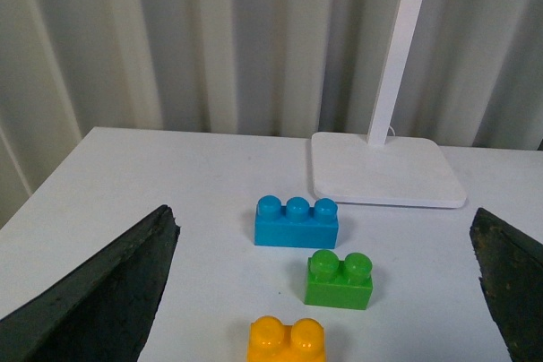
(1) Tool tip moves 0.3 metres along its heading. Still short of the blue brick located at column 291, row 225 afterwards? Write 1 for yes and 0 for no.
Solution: 0
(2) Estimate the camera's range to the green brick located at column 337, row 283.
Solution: 0.35 metres.
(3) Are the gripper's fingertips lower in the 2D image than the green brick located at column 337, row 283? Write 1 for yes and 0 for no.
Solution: 0.
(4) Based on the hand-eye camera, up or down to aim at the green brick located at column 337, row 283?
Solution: Down.
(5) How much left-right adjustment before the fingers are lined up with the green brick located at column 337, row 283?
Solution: 0.04 metres right.
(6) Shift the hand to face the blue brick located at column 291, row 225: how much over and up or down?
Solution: 0.00 metres left, then 0.21 metres down.
